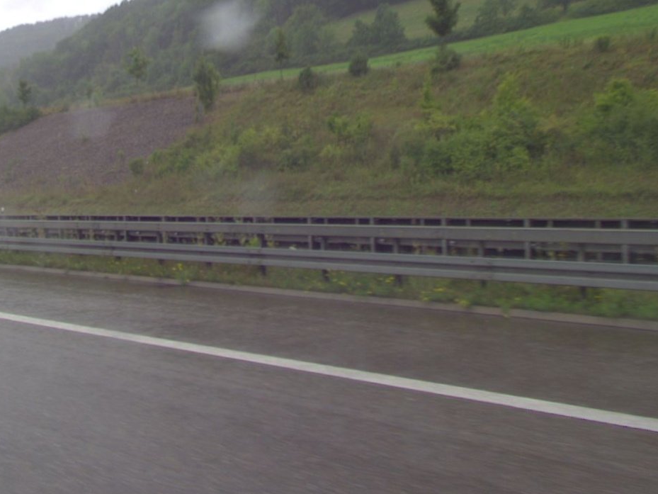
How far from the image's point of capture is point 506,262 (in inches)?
408

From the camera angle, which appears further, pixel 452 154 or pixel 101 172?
pixel 101 172

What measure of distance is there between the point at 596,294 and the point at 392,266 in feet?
8.89

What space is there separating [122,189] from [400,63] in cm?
2376

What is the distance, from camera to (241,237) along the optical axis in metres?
15.6

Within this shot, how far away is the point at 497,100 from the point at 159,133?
30791 millimetres

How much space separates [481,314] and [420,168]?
2869cm

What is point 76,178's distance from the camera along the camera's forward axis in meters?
57.5

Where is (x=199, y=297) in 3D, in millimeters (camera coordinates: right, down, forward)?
(-2430, 931, 13184)

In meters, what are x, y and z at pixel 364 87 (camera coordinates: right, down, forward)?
(2.52, -11.47, 53.26)

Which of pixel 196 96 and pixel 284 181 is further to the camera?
pixel 196 96

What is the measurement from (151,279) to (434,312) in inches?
229

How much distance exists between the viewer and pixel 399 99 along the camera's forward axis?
161 ft

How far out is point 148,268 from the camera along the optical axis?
14.3 metres

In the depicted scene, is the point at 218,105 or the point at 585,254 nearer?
the point at 585,254

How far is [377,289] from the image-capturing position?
1152 centimetres

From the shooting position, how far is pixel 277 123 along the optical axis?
53.5 metres

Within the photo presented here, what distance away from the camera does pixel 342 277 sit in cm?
1194

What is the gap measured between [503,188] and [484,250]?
2430cm

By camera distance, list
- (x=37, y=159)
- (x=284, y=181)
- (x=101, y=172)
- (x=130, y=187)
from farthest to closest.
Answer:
(x=37, y=159), (x=101, y=172), (x=130, y=187), (x=284, y=181)

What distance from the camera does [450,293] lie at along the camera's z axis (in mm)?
10850

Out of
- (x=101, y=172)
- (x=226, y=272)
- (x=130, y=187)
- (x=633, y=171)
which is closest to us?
(x=226, y=272)

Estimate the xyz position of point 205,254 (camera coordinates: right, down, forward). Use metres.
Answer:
(-2.34, 0.15, 13.26)
